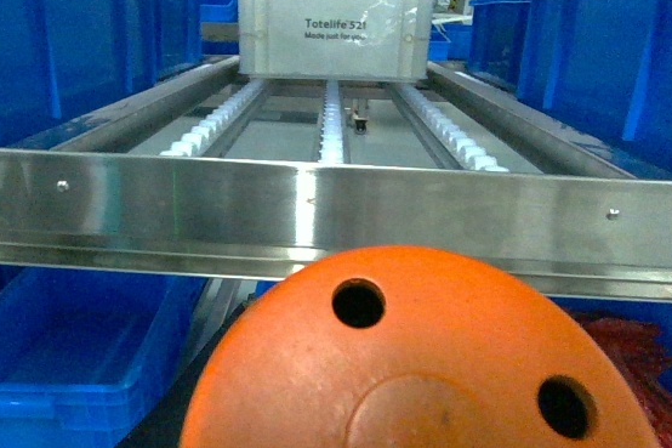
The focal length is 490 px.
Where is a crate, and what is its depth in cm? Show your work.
Position in the image: (375, 4)
Opposite edges: (239, 16), (429, 22)
Apparent size = sqrt((429 - 239)**2 + (22 - 16)**2) = 190 px
Physical size ~ 37.4 cm
Depth = focal length * physical size / apparent size = 490 * 37.4 / 190 = 96.5 cm
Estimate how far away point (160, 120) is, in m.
0.64
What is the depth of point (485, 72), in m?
1.10
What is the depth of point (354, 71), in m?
1.00
